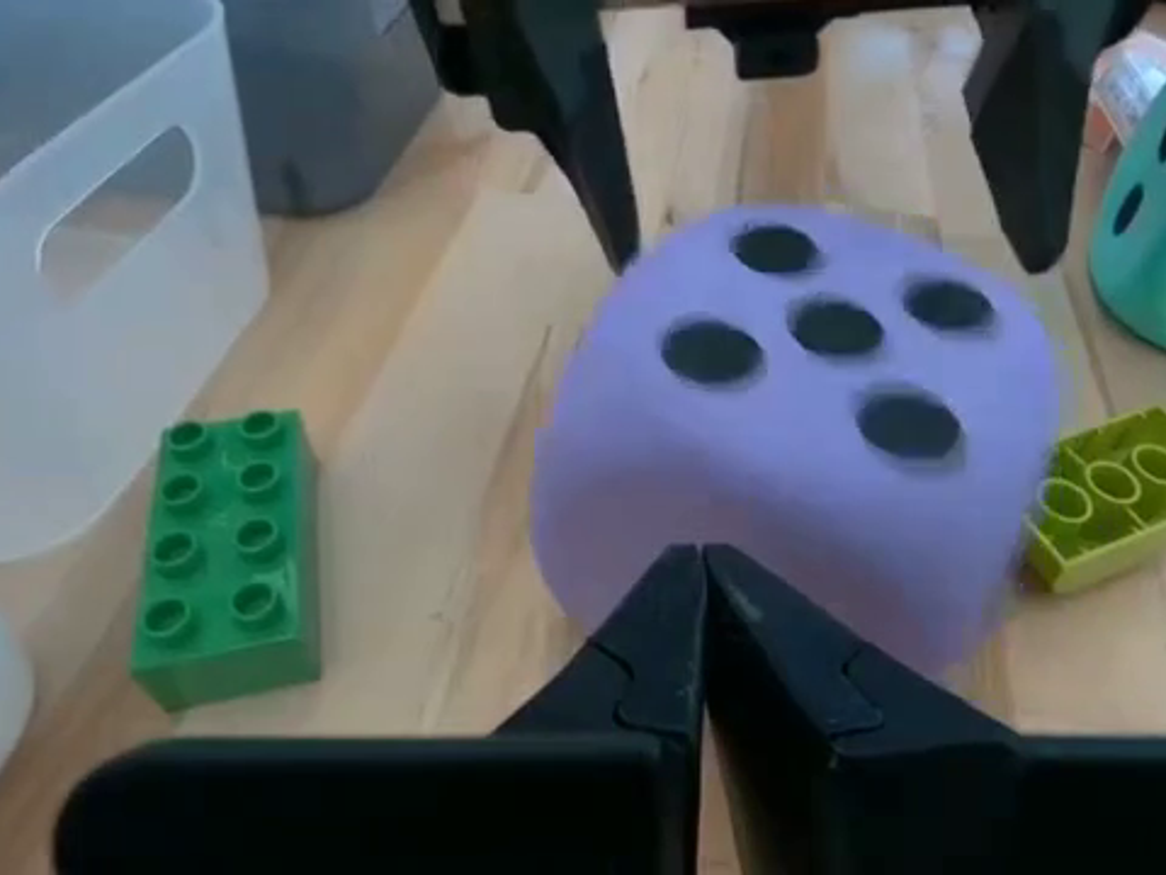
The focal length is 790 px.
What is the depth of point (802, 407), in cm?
11.9
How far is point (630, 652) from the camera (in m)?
0.072
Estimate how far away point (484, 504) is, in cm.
20.2
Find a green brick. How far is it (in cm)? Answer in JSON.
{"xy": [227, 548], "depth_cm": 16.6}
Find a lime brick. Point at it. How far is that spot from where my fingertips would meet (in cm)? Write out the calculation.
Where the fingertips would meet: pixel (709, 582), depth ≈ 11.0 cm
Lime brick: pixel (1118, 494), depth ≈ 19.8 cm
Ahead = object depth - fingertip depth = 19.8 - 11.0 = 8.8 cm
Right of the fingertips ≈ 11.2 cm
Down from the fingertips ≈ -0.6 cm
Distance = √(ahead² + right² + down²) = √(8.8² + 11.2² + (-0.6)²) = 14.3 cm
